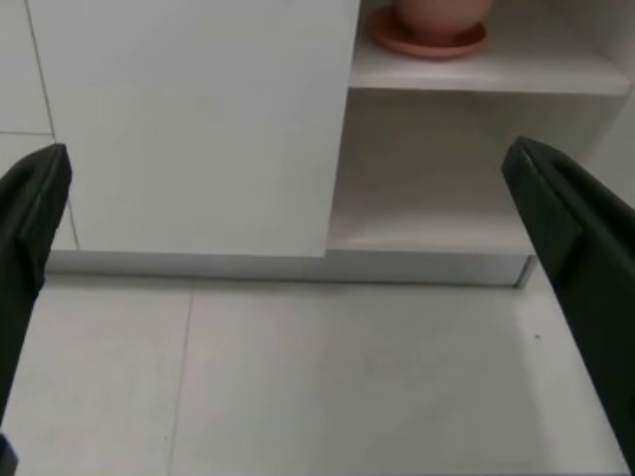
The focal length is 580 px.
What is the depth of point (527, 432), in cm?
81.3
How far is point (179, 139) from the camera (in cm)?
78.4
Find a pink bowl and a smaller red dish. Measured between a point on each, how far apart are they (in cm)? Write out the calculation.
Pink bowl: at (460, 2), depth ≈ 77.6 cm
Smaller red dish: at (395, 37), depth ≈ 82.0 cm
Gap across the image ≈ 8.4 cm
Depth gap = 82.0 - 77.6 = 4.4 cm
Straight-line distance = √(gap across the image² + depth gap²) = √(8.4² + 4.4²) = 9.5 cm
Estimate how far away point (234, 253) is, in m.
0.897
